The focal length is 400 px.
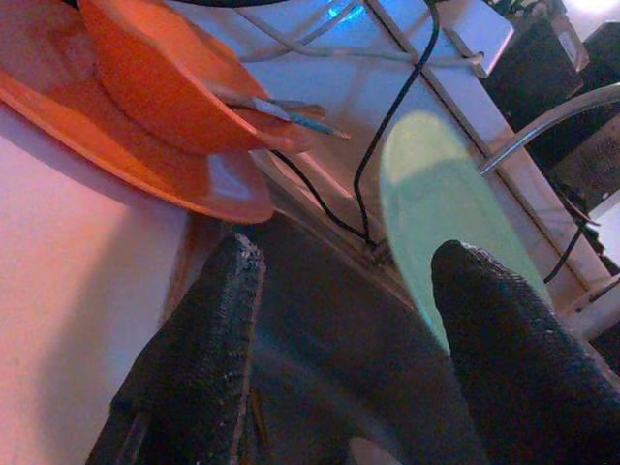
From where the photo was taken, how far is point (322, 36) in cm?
39.9

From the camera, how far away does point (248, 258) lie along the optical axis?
89mm

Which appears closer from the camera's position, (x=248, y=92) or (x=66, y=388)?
(x=66, y=388)

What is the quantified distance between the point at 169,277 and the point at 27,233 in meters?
0.063

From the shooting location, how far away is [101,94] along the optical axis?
0.235m

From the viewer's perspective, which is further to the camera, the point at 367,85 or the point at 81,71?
the point at 367,85

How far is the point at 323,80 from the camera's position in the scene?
428mm

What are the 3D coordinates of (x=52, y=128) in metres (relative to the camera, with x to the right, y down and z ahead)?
(-0.114, -0.049, 0.169)

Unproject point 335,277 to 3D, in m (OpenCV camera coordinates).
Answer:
(0.027, 0.047, 0.461)

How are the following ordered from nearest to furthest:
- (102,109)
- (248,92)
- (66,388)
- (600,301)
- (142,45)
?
(66,388) < (142,45) < (102,109) < (248,92) < (600,301)

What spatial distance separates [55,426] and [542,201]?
1.919 ft

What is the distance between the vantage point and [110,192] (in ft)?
0.638

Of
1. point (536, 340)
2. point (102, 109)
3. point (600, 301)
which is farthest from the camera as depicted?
point (600, 301)

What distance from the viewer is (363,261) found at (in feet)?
1.610

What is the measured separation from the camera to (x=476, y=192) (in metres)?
0.391

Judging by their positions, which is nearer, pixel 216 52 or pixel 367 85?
pixel 216 52

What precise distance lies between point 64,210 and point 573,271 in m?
0.679

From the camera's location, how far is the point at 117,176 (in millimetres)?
205

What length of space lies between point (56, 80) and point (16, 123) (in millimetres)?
53

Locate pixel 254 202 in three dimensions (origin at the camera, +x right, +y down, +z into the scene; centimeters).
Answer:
(-4.1, -2.5, 27.4)

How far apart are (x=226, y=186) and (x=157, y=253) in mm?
97

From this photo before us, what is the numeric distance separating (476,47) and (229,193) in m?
0.310

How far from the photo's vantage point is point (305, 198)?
47.3 centimetres
